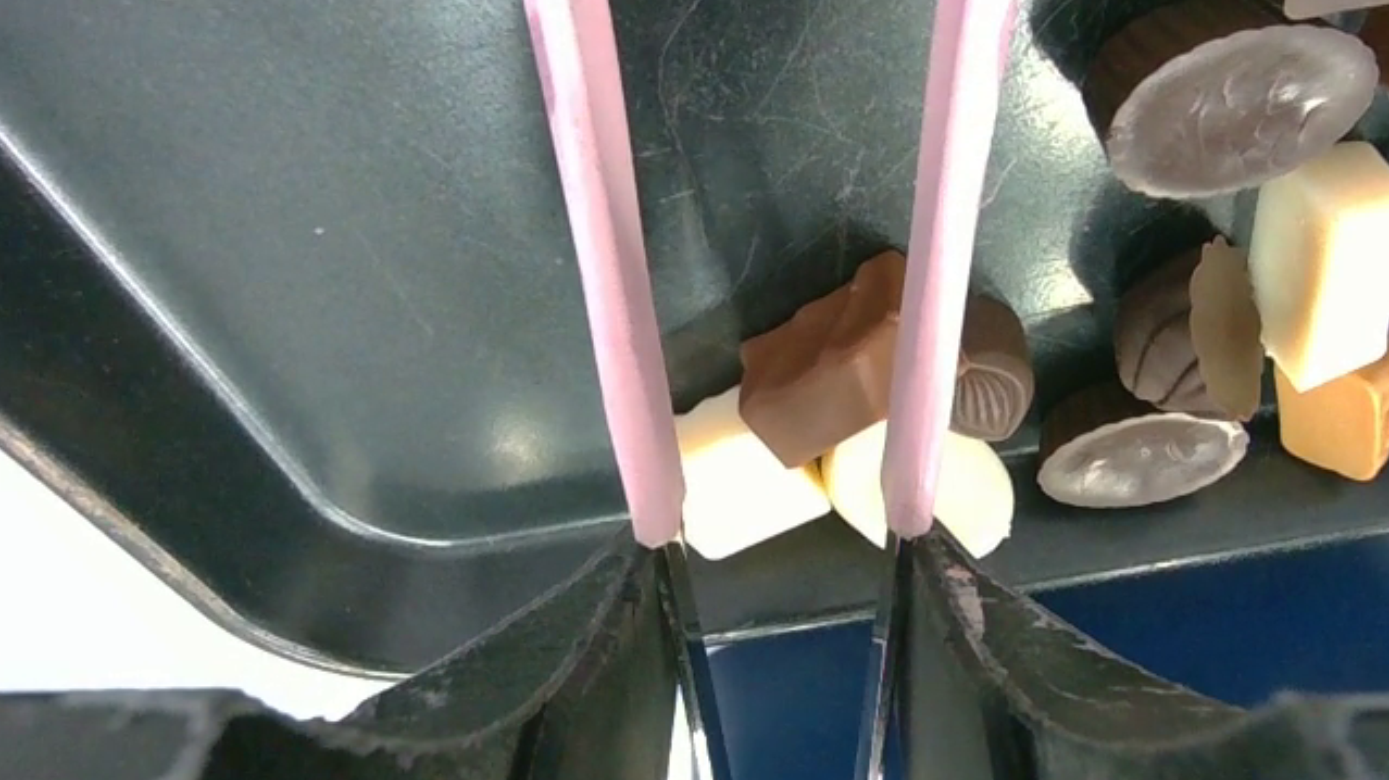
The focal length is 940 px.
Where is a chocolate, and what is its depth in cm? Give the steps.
Location: (1227, 92)
Opposite edges: (1102, 139), (1352, 39)
Apparent size = √((1352 − 1102)² + (139 − 39)²) = 269 px
True size ≈ 3.2 cm
Distance = focal length × true size / apparent size = 940 × 3.2 / 269 = 11.2 cm
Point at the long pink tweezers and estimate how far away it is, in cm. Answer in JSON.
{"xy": [618, 283], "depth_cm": 9.5}
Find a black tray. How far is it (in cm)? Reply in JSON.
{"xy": [222, 277], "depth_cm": 14.5}
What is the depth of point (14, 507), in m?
0.180
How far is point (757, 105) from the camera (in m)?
0.132
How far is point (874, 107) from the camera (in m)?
0.133
